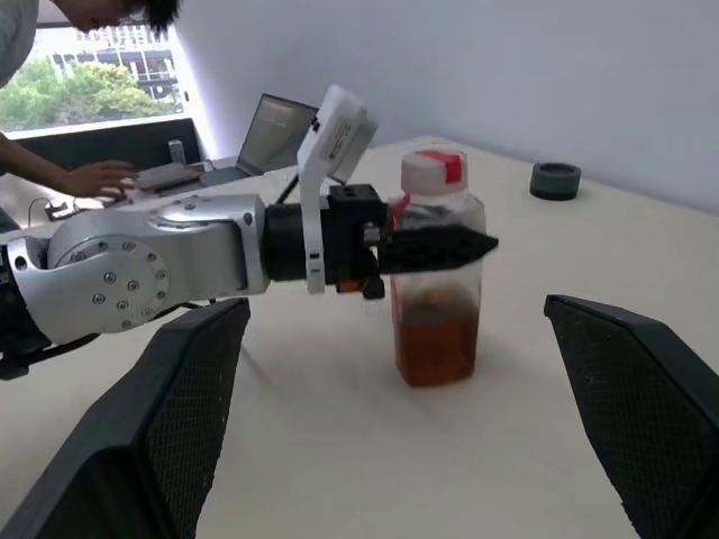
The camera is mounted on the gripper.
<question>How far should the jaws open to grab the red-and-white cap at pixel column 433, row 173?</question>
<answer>1.5 inches</answer>
